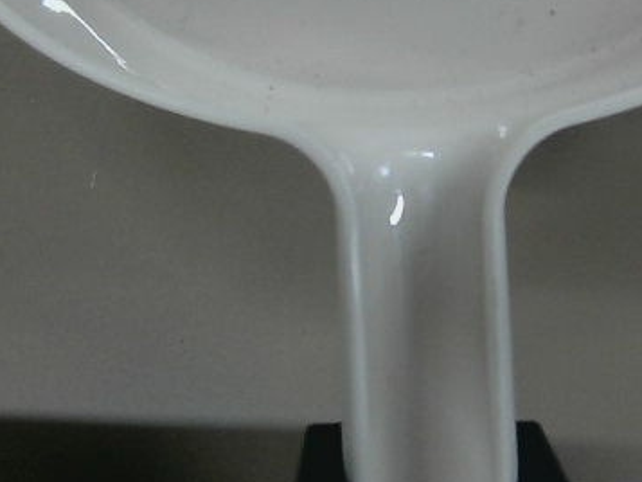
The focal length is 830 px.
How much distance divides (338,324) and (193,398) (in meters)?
0.046

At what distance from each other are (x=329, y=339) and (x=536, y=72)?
0.299 feet

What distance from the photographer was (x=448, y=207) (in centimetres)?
15.1

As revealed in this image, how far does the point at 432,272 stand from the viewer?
0.151 m

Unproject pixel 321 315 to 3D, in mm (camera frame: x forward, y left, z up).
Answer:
(230, 0, -20)

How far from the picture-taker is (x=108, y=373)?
0.781ft

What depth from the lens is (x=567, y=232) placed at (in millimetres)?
221

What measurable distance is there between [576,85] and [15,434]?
0.179 metres

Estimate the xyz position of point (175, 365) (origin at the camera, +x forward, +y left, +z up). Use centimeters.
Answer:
(23.6, 4.0, -3.4)

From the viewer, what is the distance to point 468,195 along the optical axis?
0.150m

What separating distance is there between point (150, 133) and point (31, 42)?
0.187ft

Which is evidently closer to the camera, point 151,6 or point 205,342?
point 151,6

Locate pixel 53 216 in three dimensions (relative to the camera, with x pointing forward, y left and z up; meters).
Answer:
(0.233, 0.073, 0.007)

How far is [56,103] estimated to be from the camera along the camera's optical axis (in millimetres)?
228

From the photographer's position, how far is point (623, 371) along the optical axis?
225 mm

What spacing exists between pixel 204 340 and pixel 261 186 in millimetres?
46

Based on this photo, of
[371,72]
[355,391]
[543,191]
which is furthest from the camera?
[543,191]

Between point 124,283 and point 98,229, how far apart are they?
1.7 cm

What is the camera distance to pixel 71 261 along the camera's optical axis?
234 millimetres

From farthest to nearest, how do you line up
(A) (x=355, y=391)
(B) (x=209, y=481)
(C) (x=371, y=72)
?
(B) (x=209, y=481) → (C) (x=371, y=72) → (A) (x=355, y=391)

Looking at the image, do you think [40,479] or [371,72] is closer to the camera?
[371,72]

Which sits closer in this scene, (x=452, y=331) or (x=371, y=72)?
(x=452, y=331)

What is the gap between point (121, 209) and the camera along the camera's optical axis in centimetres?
23.1
